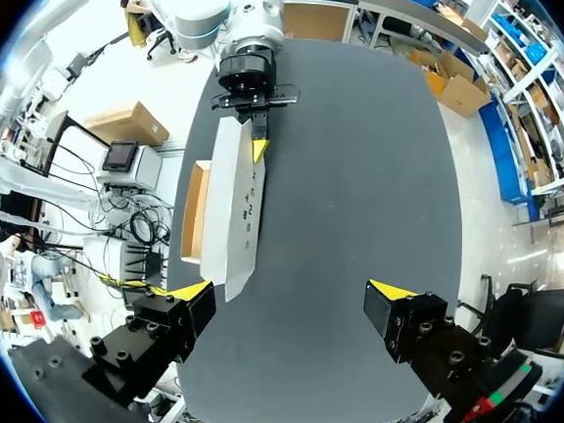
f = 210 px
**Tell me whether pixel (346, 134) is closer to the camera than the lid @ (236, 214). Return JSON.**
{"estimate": false}

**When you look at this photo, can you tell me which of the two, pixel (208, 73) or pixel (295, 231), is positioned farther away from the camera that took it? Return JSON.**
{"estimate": "pixel (208, 73)"}

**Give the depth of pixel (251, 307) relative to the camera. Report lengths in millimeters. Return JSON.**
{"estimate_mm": 369}

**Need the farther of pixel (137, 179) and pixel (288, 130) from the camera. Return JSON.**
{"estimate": "pixel (137, 179)"}

